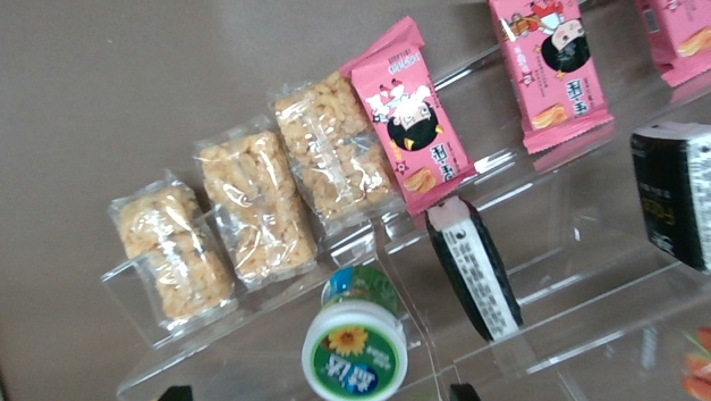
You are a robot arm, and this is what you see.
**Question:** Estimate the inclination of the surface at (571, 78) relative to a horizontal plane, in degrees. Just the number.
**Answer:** 2

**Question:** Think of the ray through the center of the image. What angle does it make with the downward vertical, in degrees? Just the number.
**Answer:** 10

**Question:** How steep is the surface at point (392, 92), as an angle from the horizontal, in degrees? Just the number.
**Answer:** 4

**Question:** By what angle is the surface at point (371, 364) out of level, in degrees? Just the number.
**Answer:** 3

